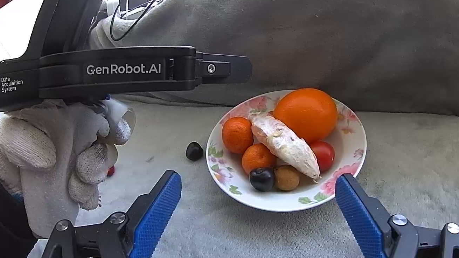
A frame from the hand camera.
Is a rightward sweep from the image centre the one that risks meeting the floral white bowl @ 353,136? Yes
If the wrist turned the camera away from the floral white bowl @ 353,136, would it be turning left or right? Left
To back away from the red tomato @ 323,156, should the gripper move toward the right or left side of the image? Left
